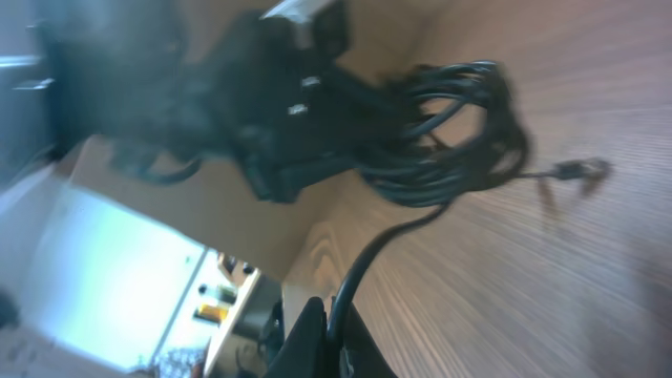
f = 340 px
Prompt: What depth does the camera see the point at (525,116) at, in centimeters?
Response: 34.0 centimeters

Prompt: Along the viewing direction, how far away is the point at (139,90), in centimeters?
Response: 19.3 centimeters

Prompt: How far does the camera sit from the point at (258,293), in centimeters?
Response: 221.7 centimeters

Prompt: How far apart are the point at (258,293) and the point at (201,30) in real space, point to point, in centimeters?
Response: 180.8 centimeters

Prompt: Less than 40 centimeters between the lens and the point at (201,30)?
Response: no

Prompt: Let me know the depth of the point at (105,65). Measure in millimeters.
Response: 194 millimeters

